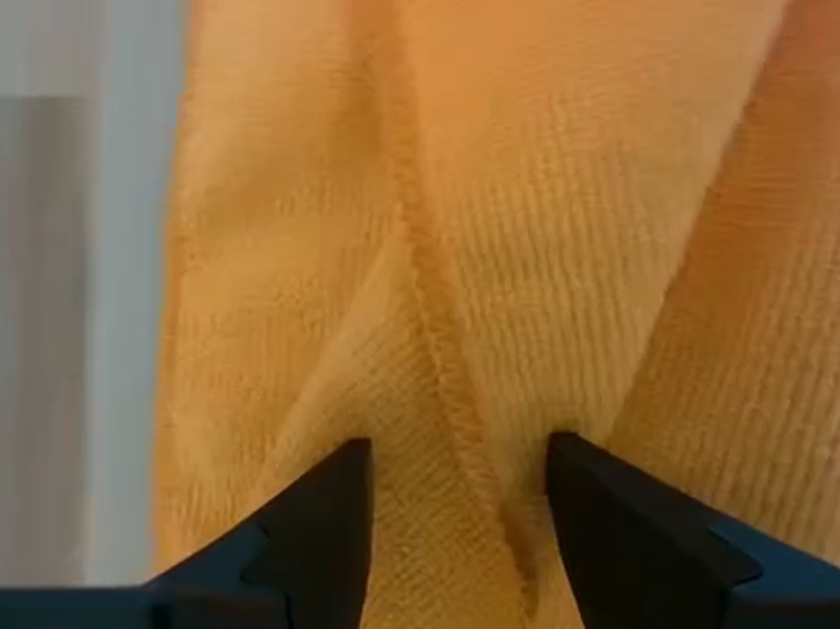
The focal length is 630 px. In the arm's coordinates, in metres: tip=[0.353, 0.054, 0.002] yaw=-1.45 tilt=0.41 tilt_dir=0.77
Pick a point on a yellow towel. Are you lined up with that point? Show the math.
Yellow towel: pixel (554, 213)
Going straight down, the gripper lands at: (457, 463)
Error right in the picture ≈ 0.017 m
Error up in the picture ≈ 0.042 m
Picture right, in the arm's axes = (cos(yaw), sin(yaw)) = (cos(-1.45), sin(-1.45)) = (0.121, -0.993)
Picture up, in the arm's axes = (-sin(yaw), cos(yaw)) = (0.993, 0.121)
Move = error right × picture right + error up × picture up = 0.017 × (0.121, -0.993) + 0.042 × (0.993, 0.121) = (0.044, -0.012) m
Goal = tip + move = (0.353, 0.054) + (0.044, -0.012) = (0.397, 0.042) m
Distance to move = √(0.044² + (-0.012)²) = 0.046 m
Lined up (within 0.02 m)? 0.046 ≥ 0.02, so no
